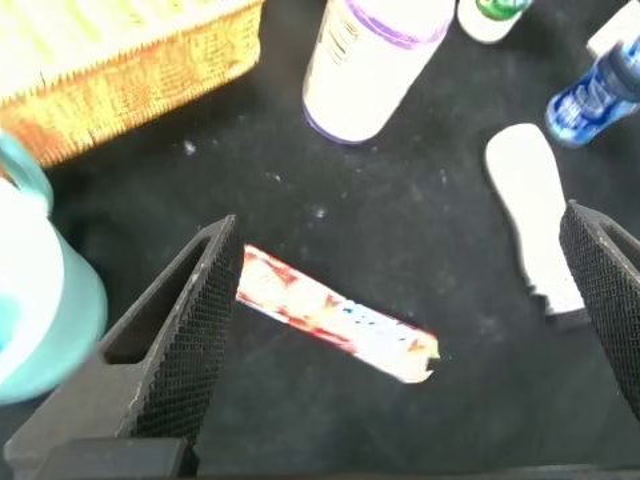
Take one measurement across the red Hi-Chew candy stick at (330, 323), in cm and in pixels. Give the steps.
Actual span: about 2.8 cm
Edges: (323, 339), (344, 297)
Span in pixels = sqrt((344 - 323)^2 + (339 - 297)^2) = 47 px
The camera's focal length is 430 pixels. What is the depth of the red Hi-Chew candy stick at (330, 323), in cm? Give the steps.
Depth = focal length * actual span / span in pixels = 430 * 2.8 / 47 = 25.6 cm
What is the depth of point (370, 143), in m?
0.310
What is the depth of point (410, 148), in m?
0.320
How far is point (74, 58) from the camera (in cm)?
19.9
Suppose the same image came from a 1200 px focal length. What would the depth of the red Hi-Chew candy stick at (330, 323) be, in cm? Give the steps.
Depth = focal length * actual span / span in pixels = 1200 * 2.8 / 47 = 71.5 cm
